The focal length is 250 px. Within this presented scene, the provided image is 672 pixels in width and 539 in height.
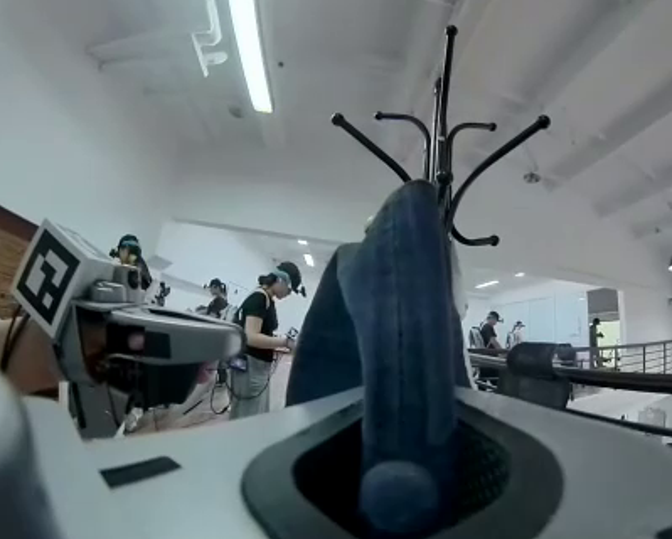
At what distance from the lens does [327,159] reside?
364.0 centimetres

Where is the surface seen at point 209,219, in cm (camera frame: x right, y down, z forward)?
(-180.1, -67.7, 357.2)

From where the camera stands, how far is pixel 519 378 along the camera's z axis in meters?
1.069

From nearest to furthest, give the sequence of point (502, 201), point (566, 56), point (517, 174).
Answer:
point (566, 56) < point (517, 174) < point (502, 201)

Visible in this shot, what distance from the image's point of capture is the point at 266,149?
11.898ft

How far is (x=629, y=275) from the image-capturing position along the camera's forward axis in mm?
3014

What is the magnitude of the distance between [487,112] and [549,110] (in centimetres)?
73.8

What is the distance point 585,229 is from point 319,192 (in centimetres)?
481.1

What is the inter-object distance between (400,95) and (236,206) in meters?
2.598

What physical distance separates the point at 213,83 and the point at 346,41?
1.600m

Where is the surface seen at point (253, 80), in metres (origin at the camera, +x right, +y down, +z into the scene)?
(-0.758, -1.528, 1.849)

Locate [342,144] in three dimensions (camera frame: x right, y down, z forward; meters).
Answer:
(0.036, -1.700, 3.287)

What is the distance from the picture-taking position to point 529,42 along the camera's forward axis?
52.94 inches

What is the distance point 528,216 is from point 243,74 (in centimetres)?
441.0

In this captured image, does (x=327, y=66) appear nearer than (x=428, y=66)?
No

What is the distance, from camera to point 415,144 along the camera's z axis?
295.3 cm

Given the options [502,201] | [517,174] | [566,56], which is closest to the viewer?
[566,56]

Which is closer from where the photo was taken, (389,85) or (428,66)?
(428,66)

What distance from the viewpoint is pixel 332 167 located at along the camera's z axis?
12.234ft

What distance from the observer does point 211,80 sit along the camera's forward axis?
2.459 metres

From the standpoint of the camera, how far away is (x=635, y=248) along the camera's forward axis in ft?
9.611

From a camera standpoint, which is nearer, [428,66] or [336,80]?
[428,66]

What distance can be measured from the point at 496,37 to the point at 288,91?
2.197 m
